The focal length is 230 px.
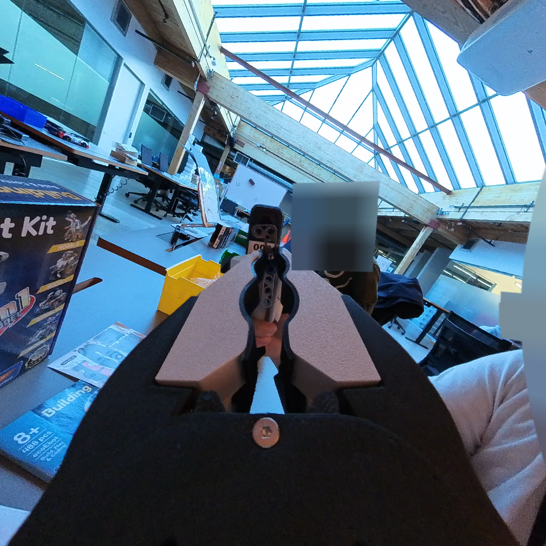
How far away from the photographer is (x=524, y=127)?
4053mm

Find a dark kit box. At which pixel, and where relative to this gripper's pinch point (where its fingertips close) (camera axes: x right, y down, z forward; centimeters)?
[44,266], offset (-22.5, 0.7, 7.3)

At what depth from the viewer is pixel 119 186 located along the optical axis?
174.21 inches

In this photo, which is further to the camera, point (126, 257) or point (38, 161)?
point (38, 161)

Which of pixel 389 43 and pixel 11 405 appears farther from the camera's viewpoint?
pixel 389 43

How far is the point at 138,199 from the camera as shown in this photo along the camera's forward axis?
14.756 feet

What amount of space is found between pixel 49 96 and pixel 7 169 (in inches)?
90.27

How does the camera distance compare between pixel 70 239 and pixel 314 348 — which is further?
pixel 70 239

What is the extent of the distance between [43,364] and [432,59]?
624.4 cm

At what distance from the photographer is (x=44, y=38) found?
3.37m

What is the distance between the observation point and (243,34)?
4997 mm

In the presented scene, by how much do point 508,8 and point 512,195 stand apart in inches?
196.63

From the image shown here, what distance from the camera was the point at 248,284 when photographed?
10.2 cm

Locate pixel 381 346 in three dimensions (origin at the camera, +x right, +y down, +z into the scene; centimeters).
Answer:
(3.5, 2.4, 7.4)

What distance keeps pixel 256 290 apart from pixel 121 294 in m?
0.52

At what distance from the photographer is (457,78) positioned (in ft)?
13.36

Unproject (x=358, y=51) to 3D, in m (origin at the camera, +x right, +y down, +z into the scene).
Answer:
(1.842, -4.769, 4.922)

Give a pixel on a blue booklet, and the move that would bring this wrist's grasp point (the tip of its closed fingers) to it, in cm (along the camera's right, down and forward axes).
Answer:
(44, 428), offset (-23.6, 17.5, 8.4)

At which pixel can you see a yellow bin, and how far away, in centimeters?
(183, 283), 48.9 centimeters

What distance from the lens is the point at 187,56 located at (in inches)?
195.57
